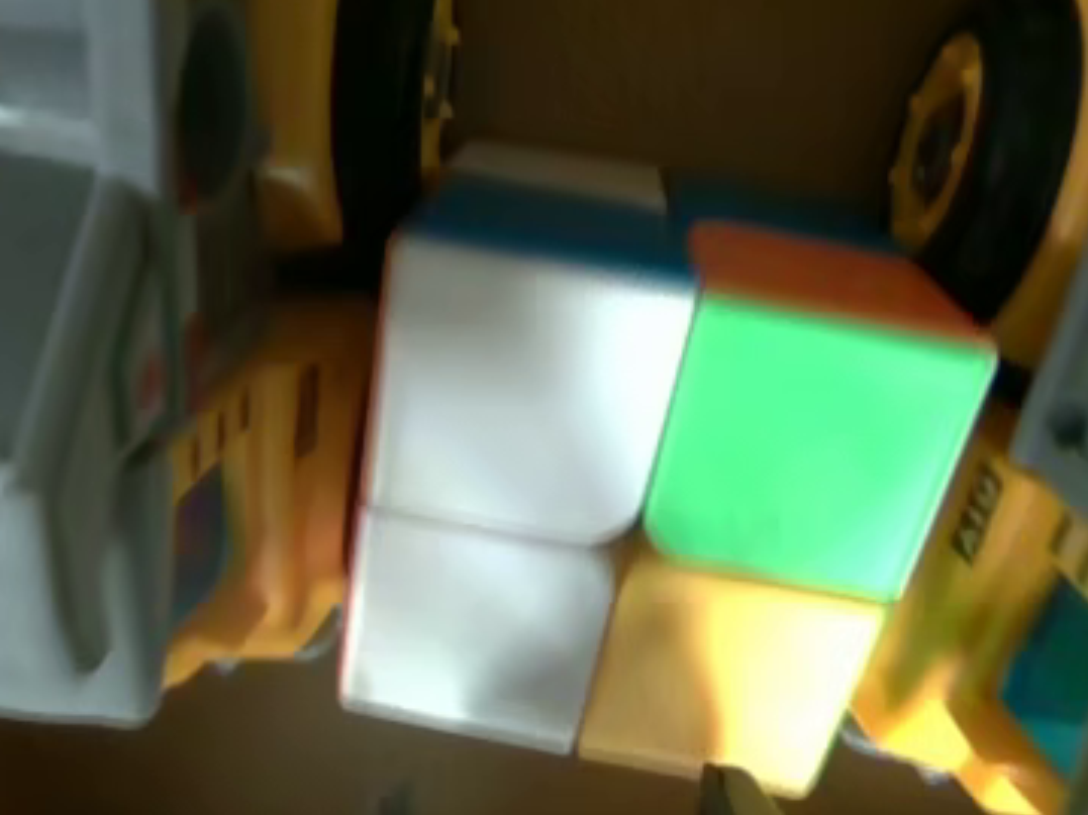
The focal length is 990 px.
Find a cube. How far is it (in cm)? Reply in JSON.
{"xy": [834, 374], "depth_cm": 7.8}
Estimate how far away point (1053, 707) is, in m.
0.09
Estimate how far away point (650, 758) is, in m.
0.10
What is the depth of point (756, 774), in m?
0.10
